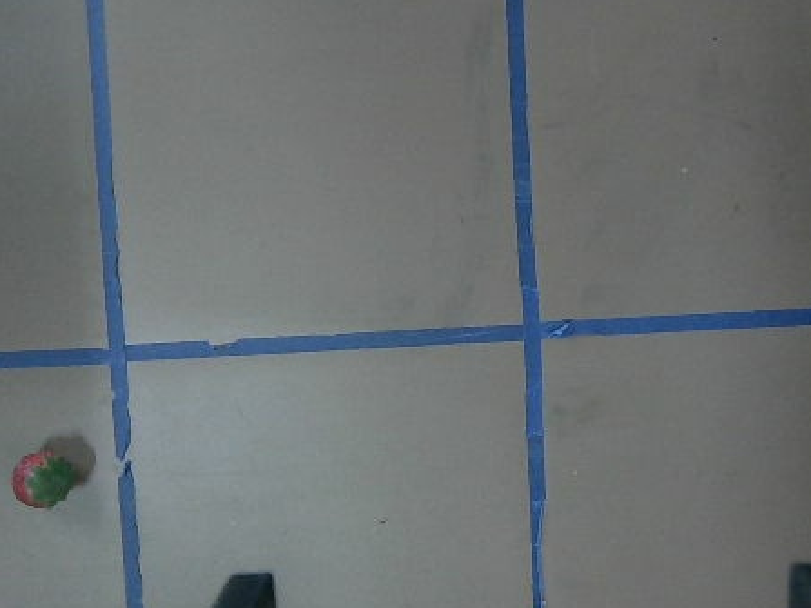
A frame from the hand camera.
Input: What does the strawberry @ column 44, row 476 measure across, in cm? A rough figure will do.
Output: 3
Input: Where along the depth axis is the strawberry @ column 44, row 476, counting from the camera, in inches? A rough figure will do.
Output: 18
